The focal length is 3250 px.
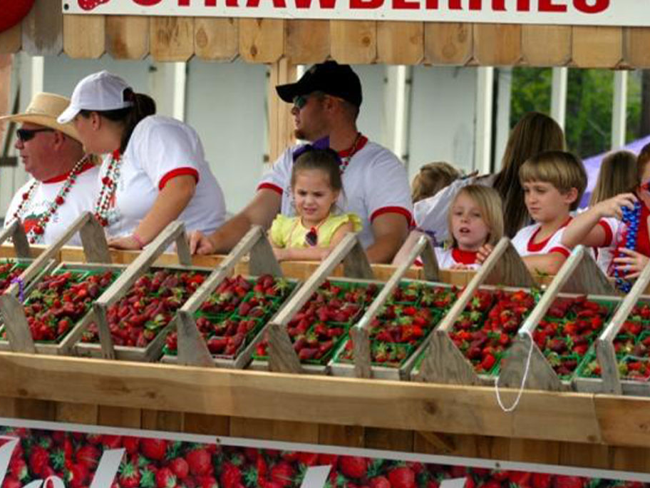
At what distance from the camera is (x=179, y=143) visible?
11363 mm

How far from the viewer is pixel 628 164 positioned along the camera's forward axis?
12407 millimetres

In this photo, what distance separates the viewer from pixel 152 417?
9348 mm

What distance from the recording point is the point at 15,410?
380 inches

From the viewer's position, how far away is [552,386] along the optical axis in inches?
331

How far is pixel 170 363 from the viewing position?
9.22 m

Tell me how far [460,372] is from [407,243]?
2.74 m

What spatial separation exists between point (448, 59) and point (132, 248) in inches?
52.3

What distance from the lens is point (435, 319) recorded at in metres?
9.27

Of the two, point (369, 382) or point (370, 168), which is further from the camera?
point (370, 168)

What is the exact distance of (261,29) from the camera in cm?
1070

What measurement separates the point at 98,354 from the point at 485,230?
6.76ft

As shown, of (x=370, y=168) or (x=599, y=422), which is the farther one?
(x=370, y=168)

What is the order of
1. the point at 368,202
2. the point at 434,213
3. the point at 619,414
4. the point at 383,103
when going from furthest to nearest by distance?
the point at 383,103 > the point at 434,213 > the point at 368,202 > the point at 619,414

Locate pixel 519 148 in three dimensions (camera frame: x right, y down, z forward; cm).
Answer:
(77, -38, 1282)

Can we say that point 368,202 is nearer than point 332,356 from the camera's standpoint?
No

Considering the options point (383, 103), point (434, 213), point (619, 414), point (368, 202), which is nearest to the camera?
point (619, 414)

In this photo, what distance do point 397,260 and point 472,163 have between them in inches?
864

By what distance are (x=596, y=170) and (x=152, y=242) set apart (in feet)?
52.4

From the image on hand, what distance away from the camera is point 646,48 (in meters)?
10.1

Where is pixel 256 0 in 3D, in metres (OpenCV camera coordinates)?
(-0.22, -0.79, 10.59)

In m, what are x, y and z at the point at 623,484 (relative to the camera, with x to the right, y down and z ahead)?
(0.78, 0.62, 8.44)

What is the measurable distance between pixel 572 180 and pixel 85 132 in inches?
78.9
